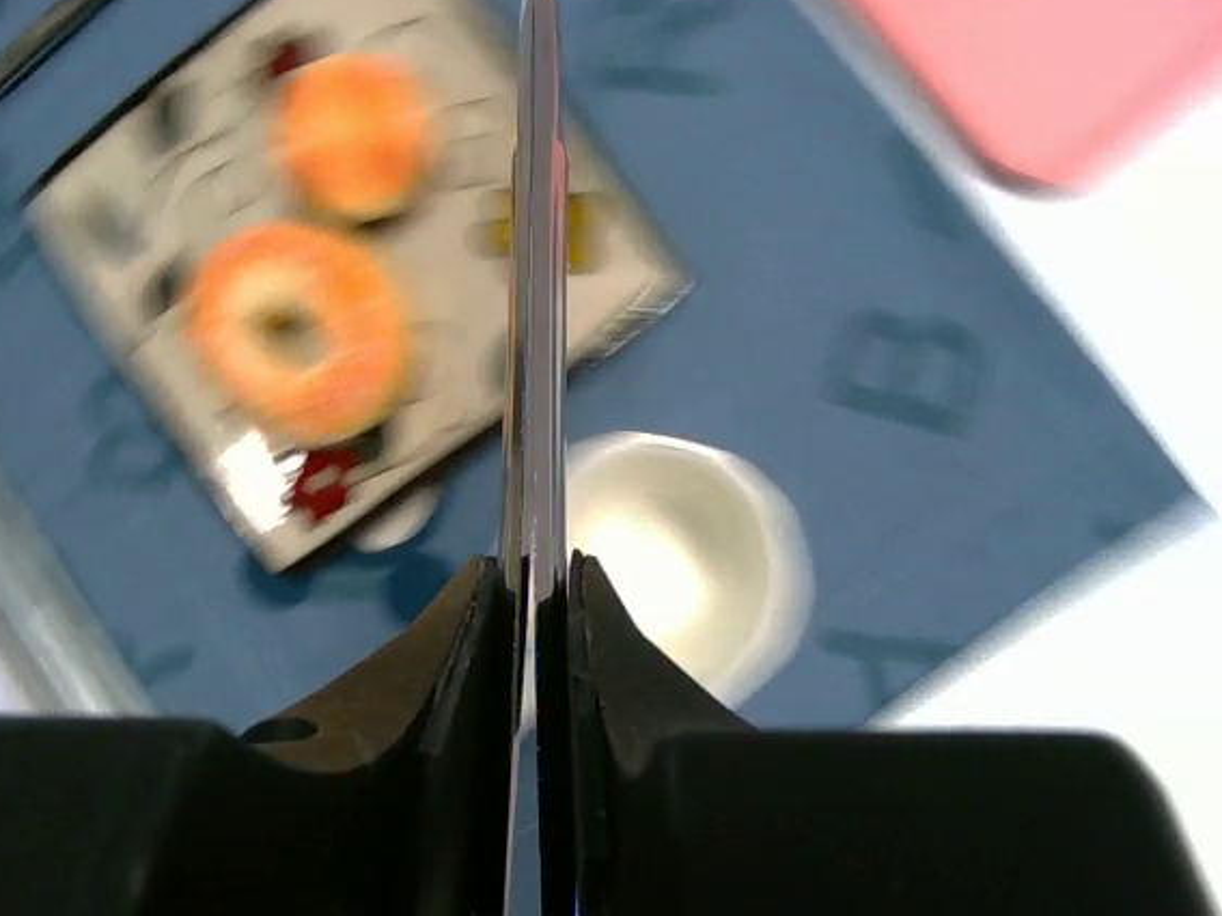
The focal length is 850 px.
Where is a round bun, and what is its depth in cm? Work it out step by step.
Location: (296, 311)
Edge pixels: (245, 231), (362, 430)
Size in pixels = √((362 - 245)² + (430 - 231)²) = 231 px
Real size ≈ 9.8 cm
Depth = focal length · real size / size in pixels = 850 · 9.8 / 231 = 36.1 cm
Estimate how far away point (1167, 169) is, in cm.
34.4
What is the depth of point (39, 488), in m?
0.383
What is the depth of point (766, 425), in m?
0.354
